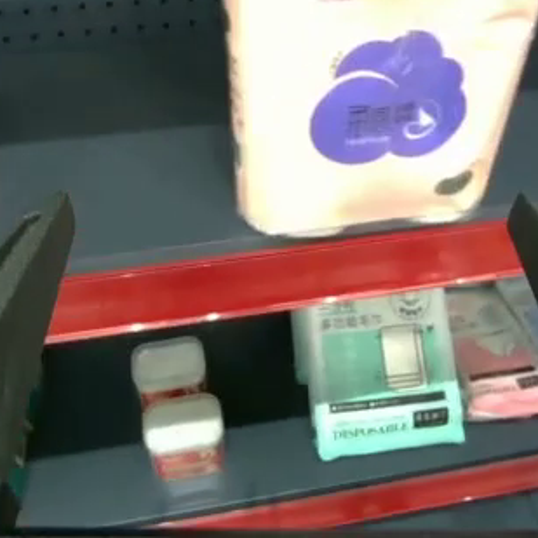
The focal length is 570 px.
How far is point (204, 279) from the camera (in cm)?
33.9
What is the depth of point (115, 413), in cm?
67.5
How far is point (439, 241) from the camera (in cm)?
35.2
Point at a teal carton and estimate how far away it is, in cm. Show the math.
Location: (378, 347)
Edges: (309, 384), (454, 364)
Size in the image = sqrt((454 - 309)^2 + (384 - 364)^2) = 146 px
True size ≈ 17.4 cm
Distance from the camera = focal length * true size / size in the image = 570 * 17.4 / 146 = 67.9 cm
